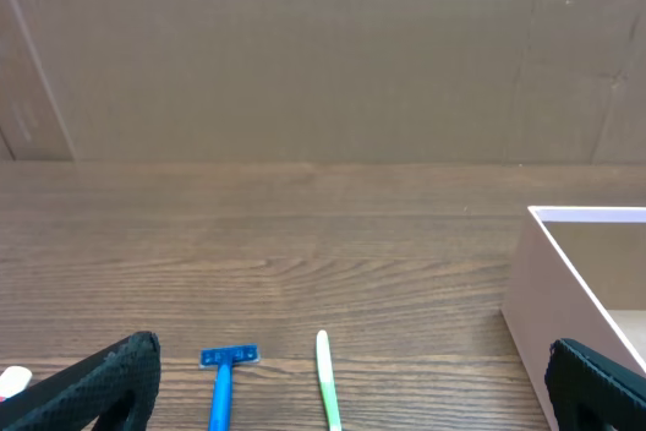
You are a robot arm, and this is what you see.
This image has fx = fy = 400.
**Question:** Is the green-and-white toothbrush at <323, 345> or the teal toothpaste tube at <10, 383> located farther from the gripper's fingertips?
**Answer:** the teal toothpaste tube

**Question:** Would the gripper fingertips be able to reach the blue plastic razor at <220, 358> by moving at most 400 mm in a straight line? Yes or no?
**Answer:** yes

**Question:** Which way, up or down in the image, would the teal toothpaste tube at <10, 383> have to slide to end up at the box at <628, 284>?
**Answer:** up

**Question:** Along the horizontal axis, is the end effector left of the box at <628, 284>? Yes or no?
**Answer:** yes

